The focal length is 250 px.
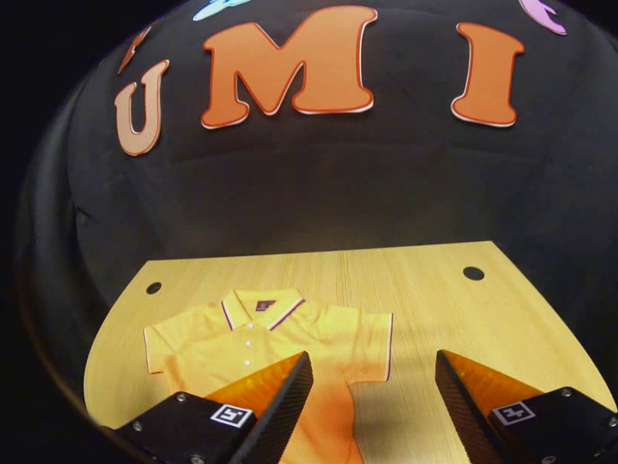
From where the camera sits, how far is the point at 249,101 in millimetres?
411

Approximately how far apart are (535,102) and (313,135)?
0.50 metres

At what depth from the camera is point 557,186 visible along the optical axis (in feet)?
1.18

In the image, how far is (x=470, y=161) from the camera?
417 mm

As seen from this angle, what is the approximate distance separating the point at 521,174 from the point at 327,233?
0.51 metres

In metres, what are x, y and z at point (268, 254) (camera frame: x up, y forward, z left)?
(-0.065, 0.640, 0.109)

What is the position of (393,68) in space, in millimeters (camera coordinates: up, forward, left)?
(345, 332, -124)

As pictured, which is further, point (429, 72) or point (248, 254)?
point (248, 254)

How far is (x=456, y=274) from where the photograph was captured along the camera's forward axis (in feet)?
1.46

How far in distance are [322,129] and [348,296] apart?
36.9 cm

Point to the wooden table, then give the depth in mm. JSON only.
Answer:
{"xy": [413, 290], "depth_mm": 427}

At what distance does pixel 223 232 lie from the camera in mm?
615

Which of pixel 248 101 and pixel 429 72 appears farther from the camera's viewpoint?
pixel 248 101

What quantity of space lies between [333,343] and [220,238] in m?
0.43

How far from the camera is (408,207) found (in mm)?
514

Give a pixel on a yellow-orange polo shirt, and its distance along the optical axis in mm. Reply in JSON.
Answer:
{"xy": [262, 343], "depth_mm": 354}

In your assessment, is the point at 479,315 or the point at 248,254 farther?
the point at 248,254

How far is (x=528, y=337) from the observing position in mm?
244

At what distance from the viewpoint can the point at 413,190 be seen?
0.49 m

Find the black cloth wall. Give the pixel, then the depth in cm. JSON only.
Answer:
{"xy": [368, 192], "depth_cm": 50.5}
